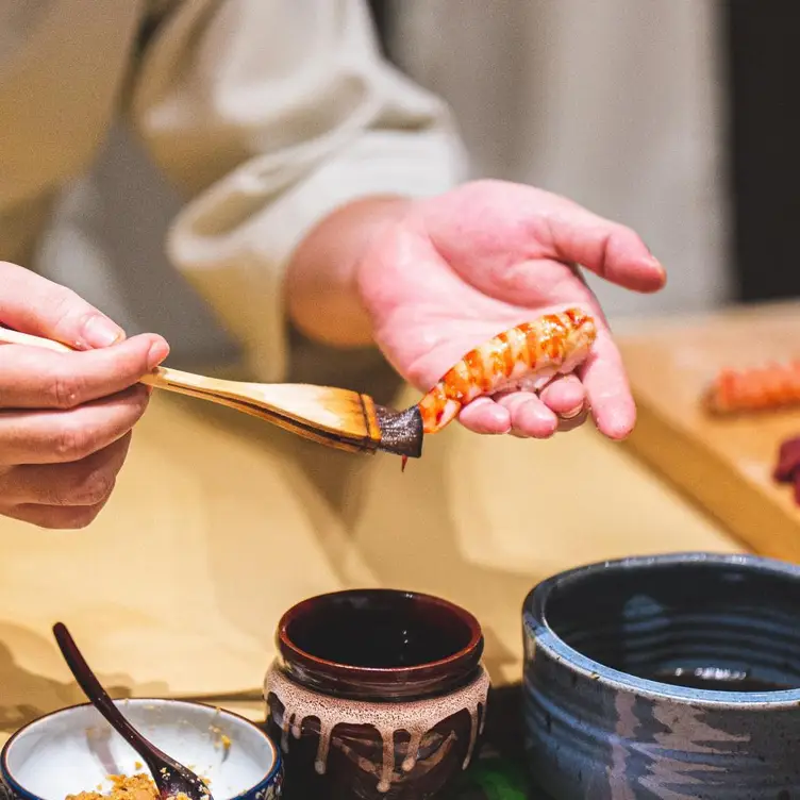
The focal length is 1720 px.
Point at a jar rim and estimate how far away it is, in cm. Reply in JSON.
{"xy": [383, 673], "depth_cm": 60.6}
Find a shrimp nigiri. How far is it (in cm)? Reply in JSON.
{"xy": [510, 364], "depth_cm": 70.4}
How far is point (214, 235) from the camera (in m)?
0.982
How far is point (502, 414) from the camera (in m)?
0.683
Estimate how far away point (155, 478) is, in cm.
86.9
